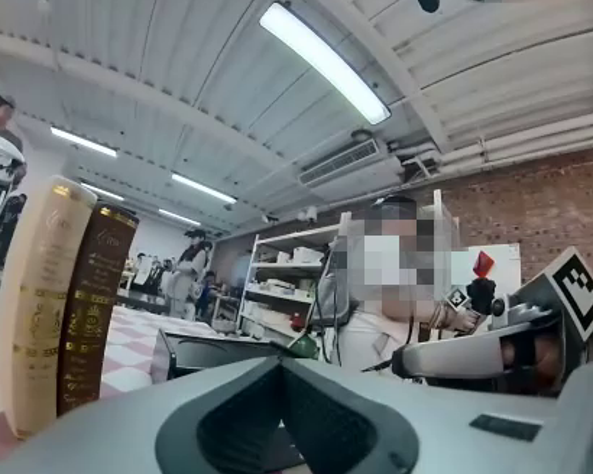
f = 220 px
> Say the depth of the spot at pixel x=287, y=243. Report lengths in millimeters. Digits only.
3647
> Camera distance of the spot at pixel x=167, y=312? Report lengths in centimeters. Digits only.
191.7
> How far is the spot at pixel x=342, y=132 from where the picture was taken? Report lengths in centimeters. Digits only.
247.3
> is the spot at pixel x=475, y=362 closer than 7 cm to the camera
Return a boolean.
False
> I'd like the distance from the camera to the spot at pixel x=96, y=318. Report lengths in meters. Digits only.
0.155
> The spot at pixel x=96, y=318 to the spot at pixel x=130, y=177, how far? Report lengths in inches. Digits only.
231.0
